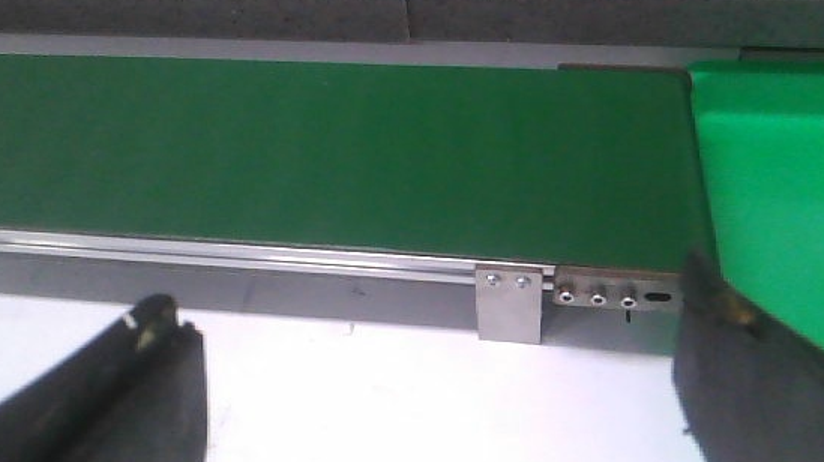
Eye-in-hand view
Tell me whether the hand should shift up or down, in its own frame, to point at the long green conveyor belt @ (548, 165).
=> down
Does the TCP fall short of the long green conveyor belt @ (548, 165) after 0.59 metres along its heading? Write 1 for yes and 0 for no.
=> 0
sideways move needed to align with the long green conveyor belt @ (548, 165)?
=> right by 2.6 inches
